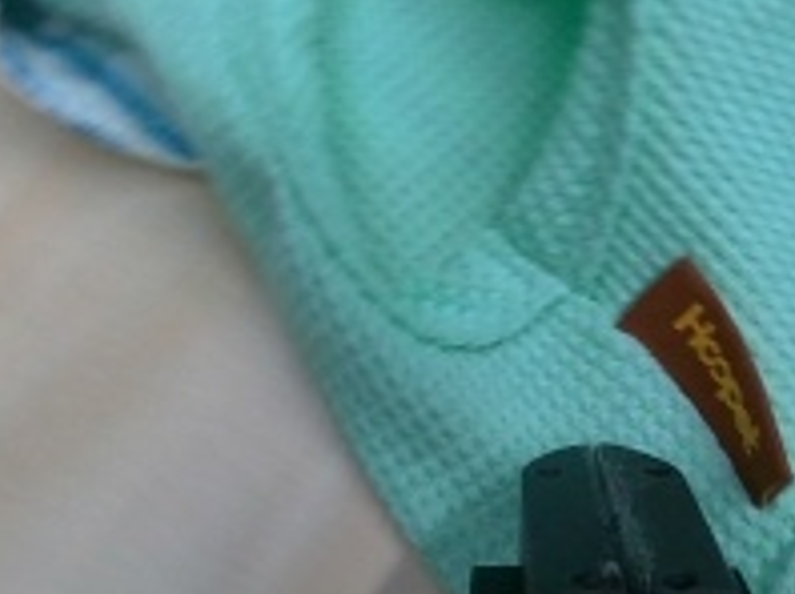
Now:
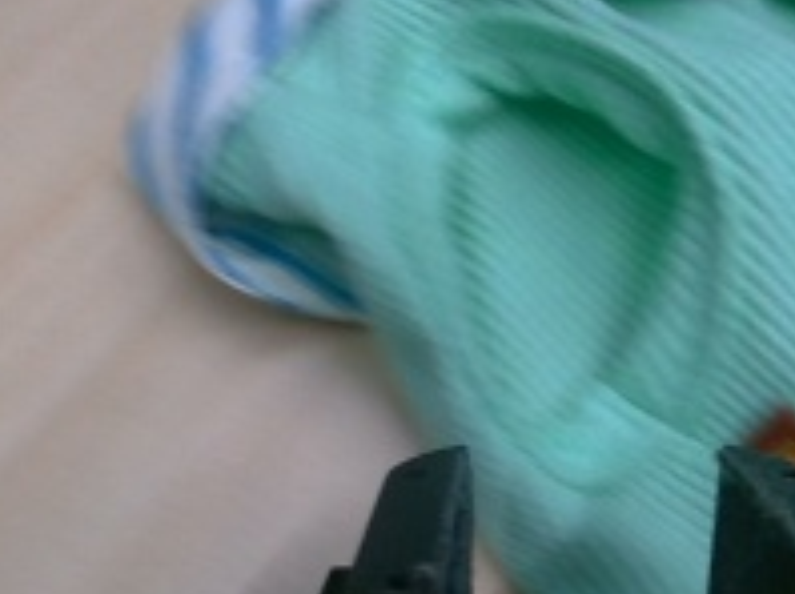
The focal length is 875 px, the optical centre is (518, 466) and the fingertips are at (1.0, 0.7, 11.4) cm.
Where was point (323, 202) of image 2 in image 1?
[144, 12]
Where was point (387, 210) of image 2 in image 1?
[225, 26]
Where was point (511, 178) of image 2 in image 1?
out of view
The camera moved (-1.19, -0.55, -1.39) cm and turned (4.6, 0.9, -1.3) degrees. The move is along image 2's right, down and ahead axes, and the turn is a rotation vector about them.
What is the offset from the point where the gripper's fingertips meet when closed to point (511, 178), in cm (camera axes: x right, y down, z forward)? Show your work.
In image 1: out of view, so can't triangulate
Depth by eye ≈ 12.6 cm
Right of the camera = (x − centre x) × depth ÷ focal length = (511 − 518) × 12.6 ÷ 875 = -0.1 cm
Down from the camera = (y − centre y) × depth ÷ focal length = (178 − 466) × 12.6 ÷ 875 = -4.1 cm
Offset = (right, down, depth) − fingertips = (-0.1, -4.1, 12.6) − (1.0, 0.7, 11.4) = (-1.1, -4.8, 1.2) cm
Would closing now pinch that exact spot? no
